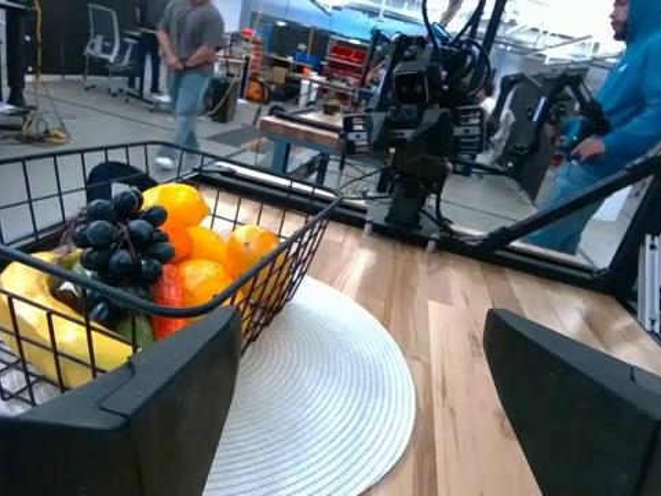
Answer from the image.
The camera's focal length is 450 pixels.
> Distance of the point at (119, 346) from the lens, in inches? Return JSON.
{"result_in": 10.6}
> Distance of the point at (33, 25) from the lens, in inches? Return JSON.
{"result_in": 159.9}
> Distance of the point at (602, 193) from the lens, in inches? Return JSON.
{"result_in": 26.7}
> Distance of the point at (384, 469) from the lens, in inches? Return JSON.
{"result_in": 11.7}
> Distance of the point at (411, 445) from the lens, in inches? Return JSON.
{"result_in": 12.7}
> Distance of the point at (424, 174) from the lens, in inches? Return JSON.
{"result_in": 28.1}
